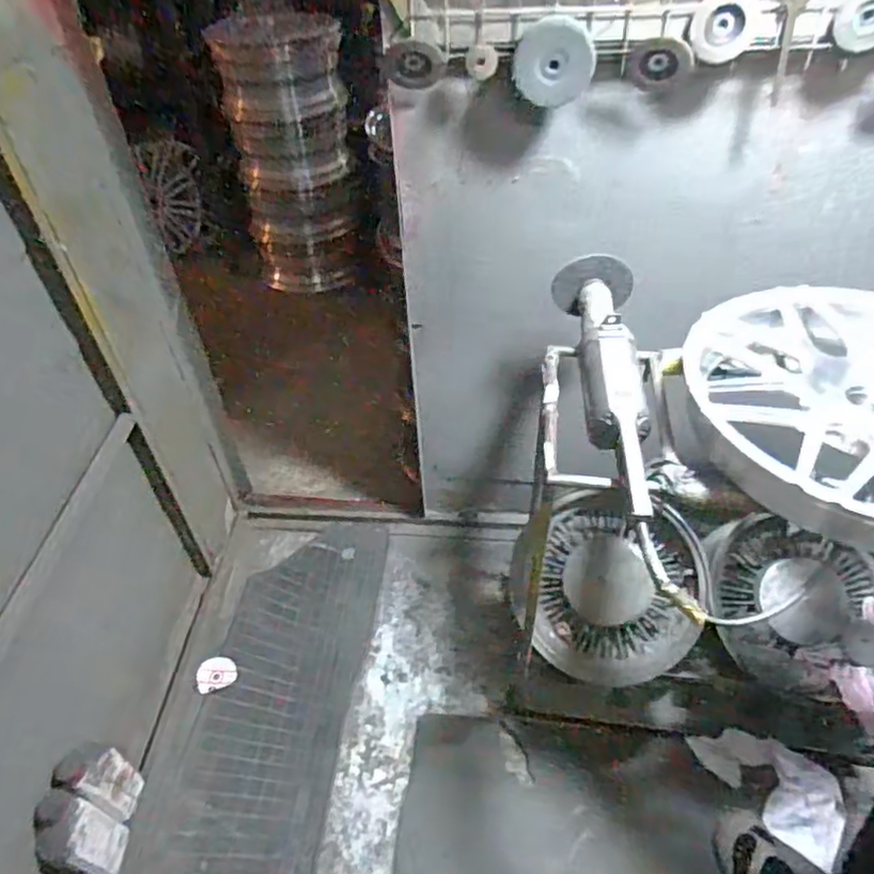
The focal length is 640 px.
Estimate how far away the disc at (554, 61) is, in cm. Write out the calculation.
Edges: (554, 14), (554, 108)
Actual span ≈ 14.1 cm
Span in the image = 108 - 14 = 94 px
Distance = focal length · actual span / span in the image = 640 · 14.1 / 94 = 96.0 cm
